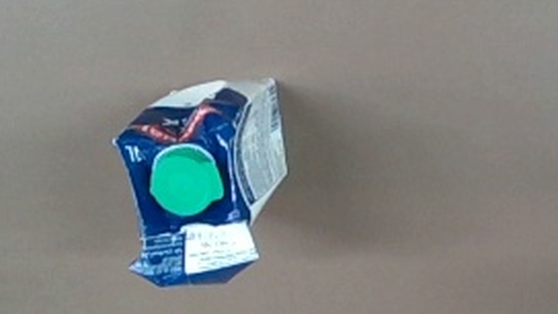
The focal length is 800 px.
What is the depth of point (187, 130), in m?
0.393
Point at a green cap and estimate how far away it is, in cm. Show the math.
Pixel: (183, 173)
Edge pixels: (152, 195), (215, 164)
Apparent size = √((215 - 152)² + (195 - 164)²) = 70 px
True size ≈ 3.4 cm
Distance from the camera = focal length × true size / apparent size = 800 × 3.4 / 70 = 38.9 cm
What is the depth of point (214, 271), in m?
0.389
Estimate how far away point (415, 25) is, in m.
0.547
